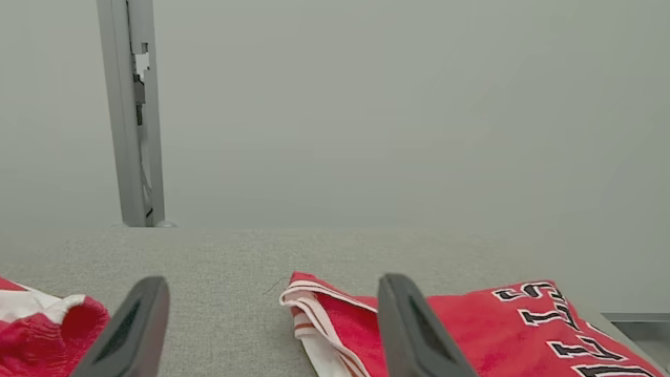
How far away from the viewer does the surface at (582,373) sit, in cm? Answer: 30.0 centimeters.
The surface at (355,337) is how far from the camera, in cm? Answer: 30.6 centimeters.
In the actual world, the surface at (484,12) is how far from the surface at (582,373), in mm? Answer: 547 millimeters.
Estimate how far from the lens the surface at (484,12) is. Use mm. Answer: 728 millimeters.
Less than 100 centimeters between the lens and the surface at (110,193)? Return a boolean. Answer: True
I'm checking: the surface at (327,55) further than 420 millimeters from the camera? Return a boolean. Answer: True
